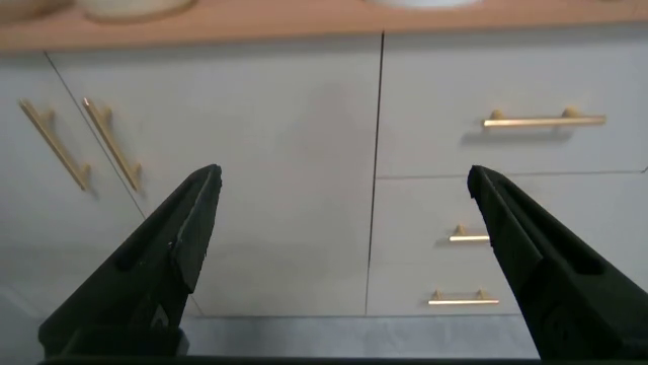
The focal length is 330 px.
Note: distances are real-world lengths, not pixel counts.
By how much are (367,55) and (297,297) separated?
1.755 feet

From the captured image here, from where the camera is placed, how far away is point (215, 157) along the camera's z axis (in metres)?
0.446

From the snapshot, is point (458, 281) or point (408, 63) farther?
point (458, 281)

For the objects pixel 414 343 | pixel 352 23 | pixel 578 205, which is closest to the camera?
pixel 352 23

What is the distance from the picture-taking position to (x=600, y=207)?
1.647 feet

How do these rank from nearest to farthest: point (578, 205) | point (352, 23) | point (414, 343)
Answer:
point (352, 23) → point (578, 205) → point (414, 343)

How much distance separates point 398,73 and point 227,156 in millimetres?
243

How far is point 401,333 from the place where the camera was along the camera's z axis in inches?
30.54

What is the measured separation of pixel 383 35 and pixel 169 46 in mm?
221

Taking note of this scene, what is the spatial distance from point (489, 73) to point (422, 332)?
626mm

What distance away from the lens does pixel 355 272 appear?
0.632 m

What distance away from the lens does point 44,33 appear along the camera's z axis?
12.91 inches

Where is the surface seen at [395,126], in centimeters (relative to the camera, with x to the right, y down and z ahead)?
(8.9, -6.9, 40.9)

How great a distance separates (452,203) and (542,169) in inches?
5.01

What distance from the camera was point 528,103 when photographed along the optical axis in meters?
0.387

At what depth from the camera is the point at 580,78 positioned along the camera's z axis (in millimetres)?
364

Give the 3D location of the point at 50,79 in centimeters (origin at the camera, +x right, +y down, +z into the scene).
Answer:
(-31.3, -11.7, 37.3)

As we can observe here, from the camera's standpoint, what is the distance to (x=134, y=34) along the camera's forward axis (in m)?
0.326

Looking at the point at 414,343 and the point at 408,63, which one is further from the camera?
the point at 414,343

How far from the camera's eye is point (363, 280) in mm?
652

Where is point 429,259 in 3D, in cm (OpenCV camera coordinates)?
(19.3, 14.0, 59.9)

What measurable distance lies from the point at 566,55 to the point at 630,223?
0.355 m
